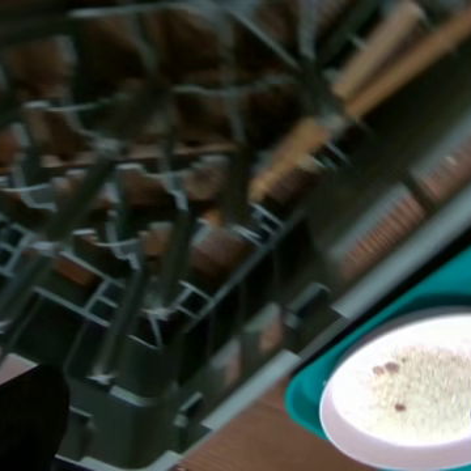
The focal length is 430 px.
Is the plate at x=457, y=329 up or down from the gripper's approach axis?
Down.
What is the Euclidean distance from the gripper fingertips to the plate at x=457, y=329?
Roughly 24.7cm.
